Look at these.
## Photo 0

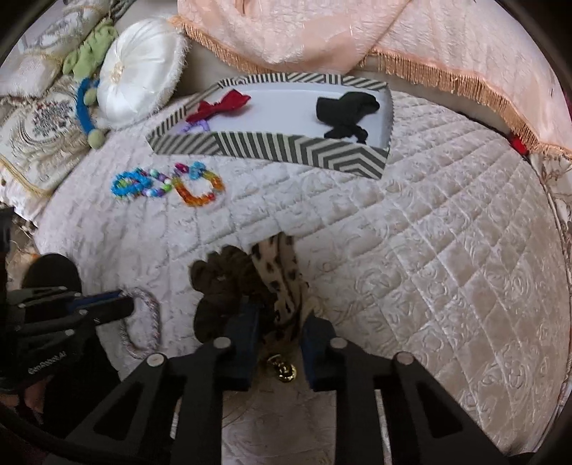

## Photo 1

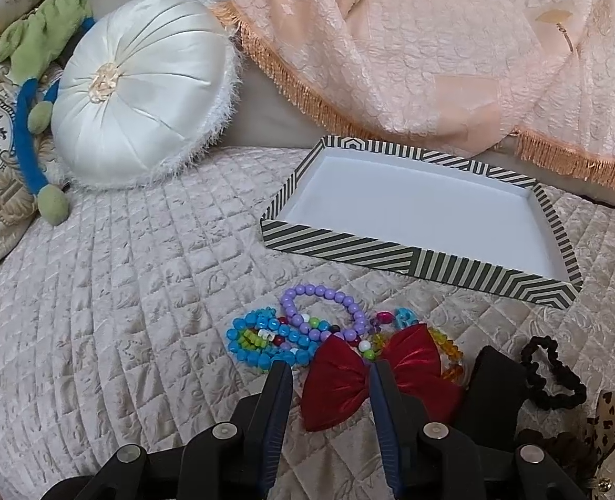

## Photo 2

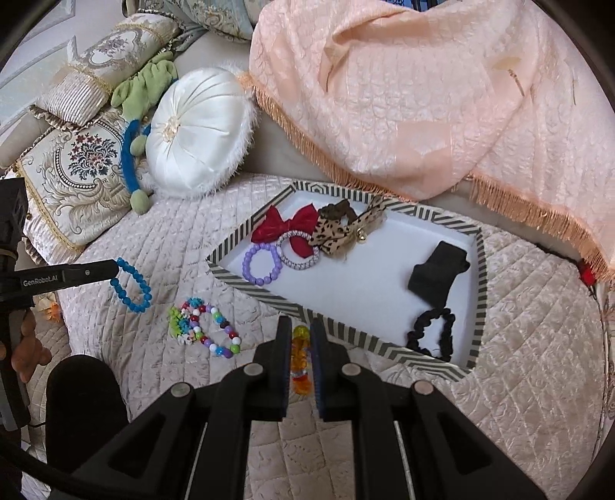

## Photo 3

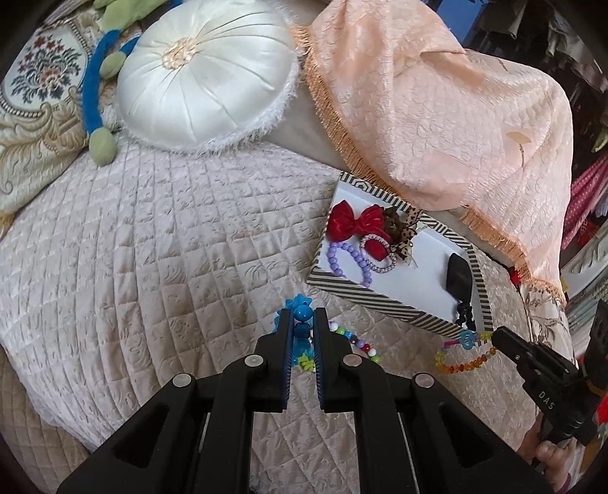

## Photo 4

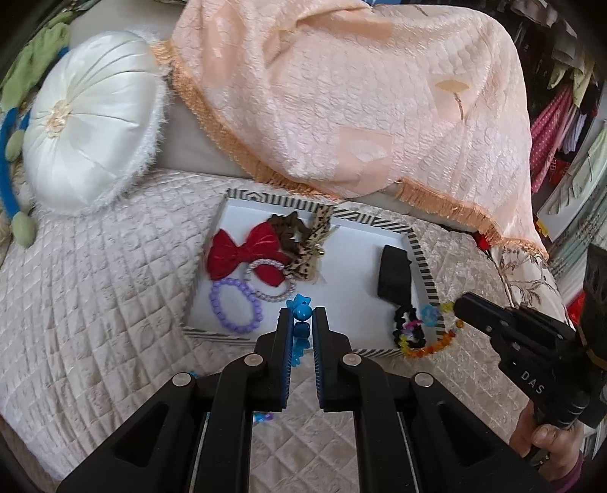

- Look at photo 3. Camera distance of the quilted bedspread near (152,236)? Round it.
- 10 inches.
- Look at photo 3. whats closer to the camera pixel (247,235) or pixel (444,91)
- Pixel (247,235).
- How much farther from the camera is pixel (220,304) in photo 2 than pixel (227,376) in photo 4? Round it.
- 9 inches.
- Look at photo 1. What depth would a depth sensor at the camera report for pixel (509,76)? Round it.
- 15 inches.
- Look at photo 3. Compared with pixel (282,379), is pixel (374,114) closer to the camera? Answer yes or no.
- No.
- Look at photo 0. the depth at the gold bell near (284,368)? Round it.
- 4 inches.
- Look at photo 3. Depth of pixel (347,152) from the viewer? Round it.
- 18 inches.
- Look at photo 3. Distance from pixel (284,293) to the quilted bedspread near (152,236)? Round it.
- 7 inches.
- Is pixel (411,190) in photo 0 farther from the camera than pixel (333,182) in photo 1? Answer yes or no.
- No.
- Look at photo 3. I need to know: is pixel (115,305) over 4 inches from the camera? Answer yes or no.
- Yes.
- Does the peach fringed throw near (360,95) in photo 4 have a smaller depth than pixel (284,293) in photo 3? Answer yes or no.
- No.
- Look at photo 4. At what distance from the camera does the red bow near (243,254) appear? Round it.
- 11 inches.
